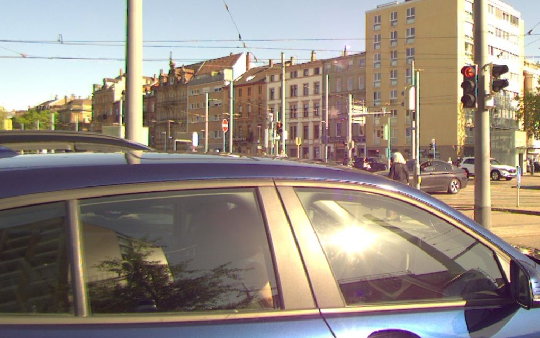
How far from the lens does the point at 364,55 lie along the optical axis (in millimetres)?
76128

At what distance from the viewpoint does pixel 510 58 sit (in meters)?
72.0

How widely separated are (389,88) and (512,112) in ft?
57.9

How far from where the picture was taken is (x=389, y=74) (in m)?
72.8

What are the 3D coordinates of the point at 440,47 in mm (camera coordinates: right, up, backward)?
(22471, 15438, -66065)

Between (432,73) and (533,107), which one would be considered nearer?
(533,107)

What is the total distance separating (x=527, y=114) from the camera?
6013cm

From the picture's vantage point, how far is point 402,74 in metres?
71.0

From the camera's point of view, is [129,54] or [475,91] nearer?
[129,54]

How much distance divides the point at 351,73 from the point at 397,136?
42.6ft

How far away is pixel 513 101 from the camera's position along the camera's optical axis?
6288 centimetres

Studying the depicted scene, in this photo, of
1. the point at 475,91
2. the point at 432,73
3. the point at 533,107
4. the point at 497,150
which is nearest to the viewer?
the point at 475,91

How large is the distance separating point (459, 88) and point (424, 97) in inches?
2412

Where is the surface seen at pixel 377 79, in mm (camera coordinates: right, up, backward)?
(15768, 12564, -74637)

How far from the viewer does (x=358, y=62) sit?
77.5m

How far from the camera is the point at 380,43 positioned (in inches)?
2896

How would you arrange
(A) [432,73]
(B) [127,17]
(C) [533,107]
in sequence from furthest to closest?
(A) [432,73] > (C) [533,107] > (B) [127,17]

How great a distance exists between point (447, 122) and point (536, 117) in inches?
435

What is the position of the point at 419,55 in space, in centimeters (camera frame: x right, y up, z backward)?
(2041, 1487, -6860)

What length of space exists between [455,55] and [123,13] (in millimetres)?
62731

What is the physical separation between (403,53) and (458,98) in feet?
212

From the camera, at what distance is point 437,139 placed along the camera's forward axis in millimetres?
66708

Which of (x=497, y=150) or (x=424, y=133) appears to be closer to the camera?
(x=497, y=150)
